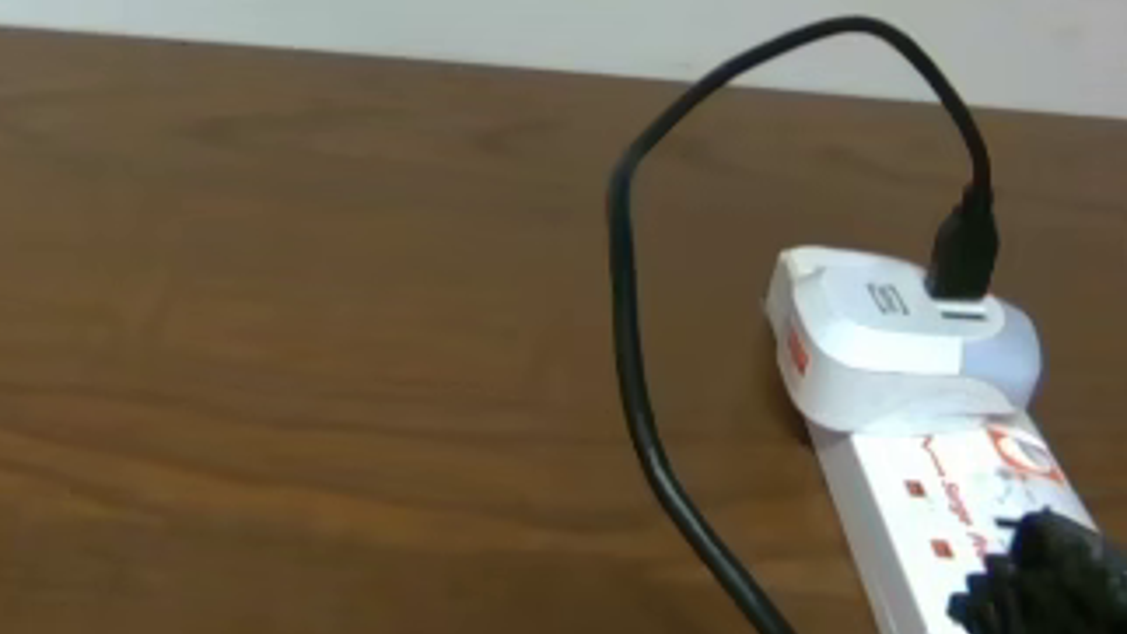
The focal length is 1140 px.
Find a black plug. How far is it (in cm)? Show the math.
Location: (960, 264)
Endpoints: (954, 299), (979, 187)
Apparent span = √((979 − 954)² + (299 − 187)²) = 115 px
True span ≈ 3.4 cm
Distance = focal length × true span / apparent span = 1140 × 3.4 / 115 = 33.7 cm
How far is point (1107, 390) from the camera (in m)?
0.401
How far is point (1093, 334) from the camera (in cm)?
43.0
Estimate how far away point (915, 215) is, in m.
0.492
